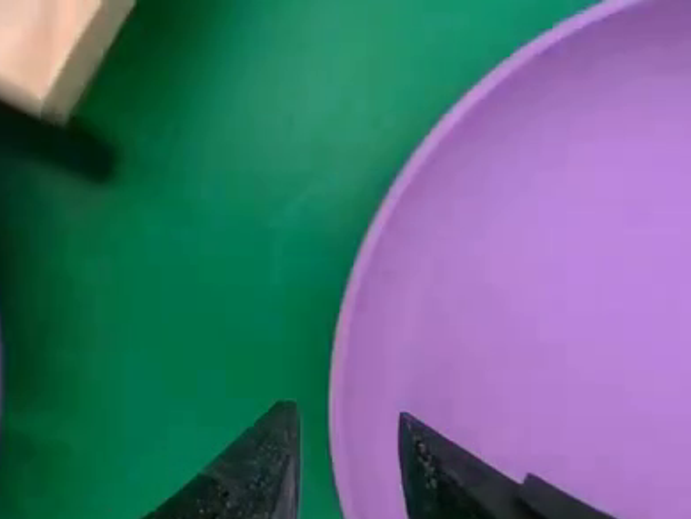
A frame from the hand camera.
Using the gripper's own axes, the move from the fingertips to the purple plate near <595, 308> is 7.0 cm to the right, 0.8 cm up and 4.4 cm forward.
